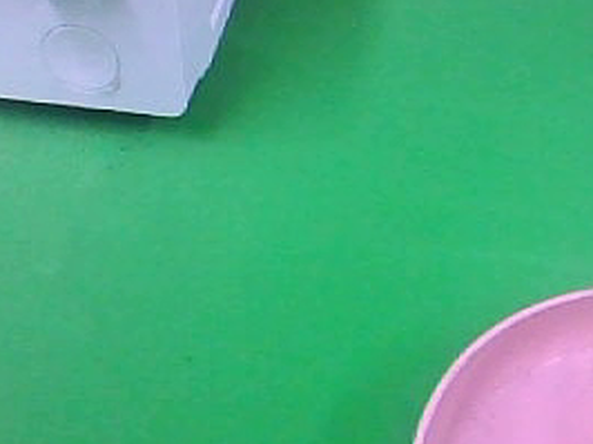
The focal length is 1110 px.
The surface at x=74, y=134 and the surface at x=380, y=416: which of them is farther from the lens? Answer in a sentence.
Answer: Of the surface at x=74, y=134 and the surface at x=380, y=416, the more distant from the viewpoint is the surface at x=74, y=134.
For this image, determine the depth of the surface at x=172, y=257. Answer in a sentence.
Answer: The camera depth at the surface at x=172, y=257 is 47.7 centimetres.
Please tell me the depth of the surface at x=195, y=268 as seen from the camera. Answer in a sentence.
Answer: The camera depth at the surface at x=195, y=268 is 47.2 centimetres.
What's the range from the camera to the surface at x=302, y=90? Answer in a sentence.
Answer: Relative to the camera, the surface at x=302, y=90 sits at a depth of 55.7 centimetres.
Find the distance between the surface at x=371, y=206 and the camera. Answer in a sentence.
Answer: By my estimate, the surface at x=371, y=206 is 49.7 centimetres from the camera.
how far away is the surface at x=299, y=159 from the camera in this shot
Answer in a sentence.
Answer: Along the camera's viewing axis, the surface at x=299, y=159 is 52.0 centimetres out.
